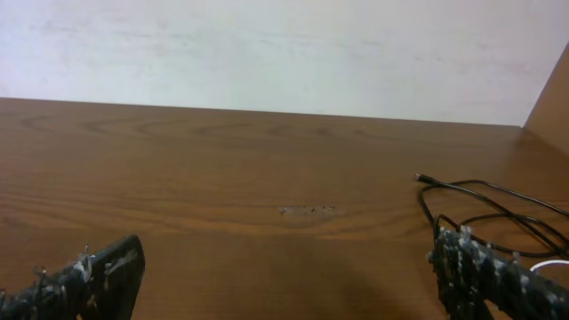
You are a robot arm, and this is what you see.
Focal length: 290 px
The image puts the surface at x=249, y=60 at a depth of 55.3 cm.
The estimated depth of the surface at x=147, y=52 from the camera is 54.0 cm.
From the lens, the surface at x=380, y=141 is about 53.4 cm away.
From the viewpoint of this photo, the surface at x=539, y=159 is 51.9 cm away.
